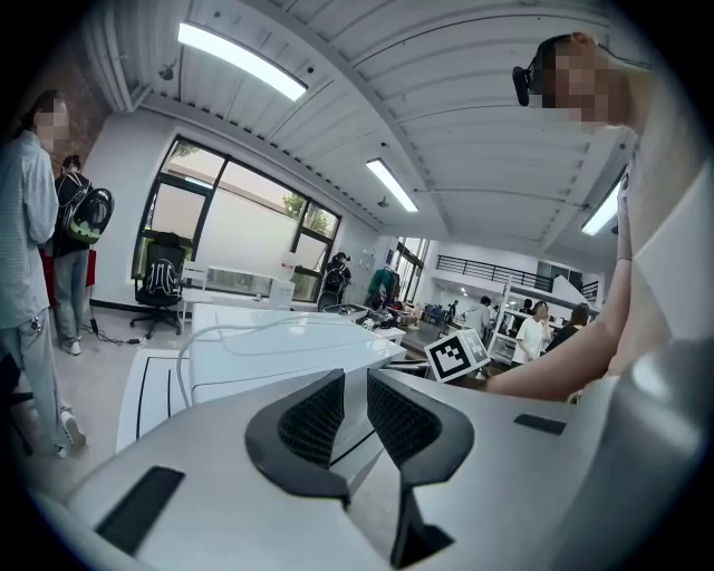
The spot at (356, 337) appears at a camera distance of 0.43 m.
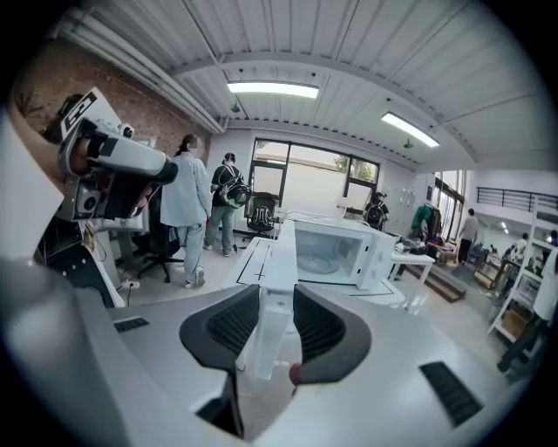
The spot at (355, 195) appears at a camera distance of 3.48 m.
